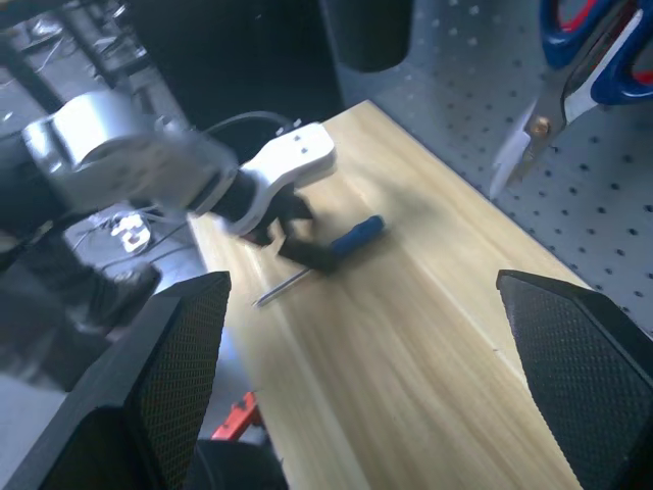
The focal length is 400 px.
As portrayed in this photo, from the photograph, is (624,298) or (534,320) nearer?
(534,320)

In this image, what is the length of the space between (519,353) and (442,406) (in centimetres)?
23.3

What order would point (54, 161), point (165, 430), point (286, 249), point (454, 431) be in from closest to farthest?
point (165, 430) < point (54, 161) < point (454, 431) < point (286, 249)

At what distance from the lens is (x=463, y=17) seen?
0.984 feet

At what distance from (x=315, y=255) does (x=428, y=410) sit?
16.3 centimetres

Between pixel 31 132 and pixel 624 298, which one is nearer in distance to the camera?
pixel 31 132

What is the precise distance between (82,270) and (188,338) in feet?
3.73

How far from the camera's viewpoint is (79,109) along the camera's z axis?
23.4 cm

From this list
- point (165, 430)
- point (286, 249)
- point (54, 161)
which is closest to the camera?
point (165, 430)

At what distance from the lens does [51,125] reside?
236 millimetres

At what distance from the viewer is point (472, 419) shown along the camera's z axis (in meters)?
0.29

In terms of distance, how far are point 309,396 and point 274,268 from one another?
13.9 centimetres

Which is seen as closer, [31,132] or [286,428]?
[31,132]

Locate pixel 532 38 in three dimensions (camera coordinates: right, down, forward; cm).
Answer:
(13.3, -13.0, 25.1)

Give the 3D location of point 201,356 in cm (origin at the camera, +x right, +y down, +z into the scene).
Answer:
(-2.5, 2.3, 8.3)

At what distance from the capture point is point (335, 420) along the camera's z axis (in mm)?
315

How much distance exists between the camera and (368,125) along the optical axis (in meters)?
0.52

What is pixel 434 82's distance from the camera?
38.2 cm

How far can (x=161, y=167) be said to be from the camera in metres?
0.26

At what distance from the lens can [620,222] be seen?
266 mm

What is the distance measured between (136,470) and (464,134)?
38.5cm

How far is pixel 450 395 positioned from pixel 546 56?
24.2 centimetres

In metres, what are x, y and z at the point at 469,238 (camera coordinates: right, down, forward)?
(0.140, -0.006, 0.380)
